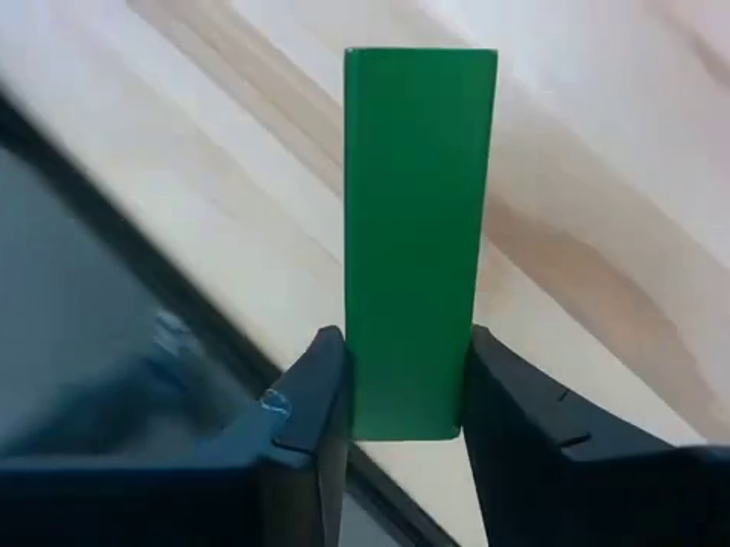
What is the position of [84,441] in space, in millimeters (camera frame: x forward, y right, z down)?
(251, -143, 86)

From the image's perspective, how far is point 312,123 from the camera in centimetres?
16.6

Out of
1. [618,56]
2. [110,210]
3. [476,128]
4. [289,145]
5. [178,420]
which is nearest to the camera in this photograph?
[476,128]

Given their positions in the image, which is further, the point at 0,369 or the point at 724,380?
the point at 0,369

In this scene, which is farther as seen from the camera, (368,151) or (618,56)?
(618,56)

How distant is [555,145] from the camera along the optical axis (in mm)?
149

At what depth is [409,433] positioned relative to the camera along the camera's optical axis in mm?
97

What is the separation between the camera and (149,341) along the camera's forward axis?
20.6 cm

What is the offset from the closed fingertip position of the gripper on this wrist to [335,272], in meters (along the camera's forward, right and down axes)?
(0.067, -0.021, -0.018)

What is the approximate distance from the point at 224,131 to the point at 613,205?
131mm

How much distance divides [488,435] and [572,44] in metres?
0.117

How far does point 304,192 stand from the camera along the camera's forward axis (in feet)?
0.564

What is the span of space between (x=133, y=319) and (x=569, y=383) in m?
0.171

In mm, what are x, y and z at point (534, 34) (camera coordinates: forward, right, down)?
(143, 50, -70)

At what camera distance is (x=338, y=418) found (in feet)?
0.244

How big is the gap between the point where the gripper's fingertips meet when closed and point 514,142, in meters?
0.081

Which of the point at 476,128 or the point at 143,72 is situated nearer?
the point at 476,128

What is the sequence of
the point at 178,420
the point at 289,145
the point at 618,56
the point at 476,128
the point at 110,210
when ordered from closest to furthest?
the point at 476,128
the point at 618,56
the point at 289,145
the point at 110,210
the point at 178,420

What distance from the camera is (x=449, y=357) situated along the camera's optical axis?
0.303 feet

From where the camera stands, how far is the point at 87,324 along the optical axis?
213mm

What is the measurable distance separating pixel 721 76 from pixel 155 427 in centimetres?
25.9

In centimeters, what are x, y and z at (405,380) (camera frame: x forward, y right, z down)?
(9.3, 0.8, 2.0)

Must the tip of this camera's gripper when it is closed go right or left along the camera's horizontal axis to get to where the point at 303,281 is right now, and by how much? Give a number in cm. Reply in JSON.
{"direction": "left", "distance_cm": 3.3}

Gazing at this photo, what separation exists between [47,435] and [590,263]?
273 millimetres

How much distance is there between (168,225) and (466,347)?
137 mm

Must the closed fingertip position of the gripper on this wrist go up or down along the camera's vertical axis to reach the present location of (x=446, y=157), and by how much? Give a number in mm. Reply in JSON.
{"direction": "up", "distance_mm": 37}

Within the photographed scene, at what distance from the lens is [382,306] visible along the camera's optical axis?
0.293ft
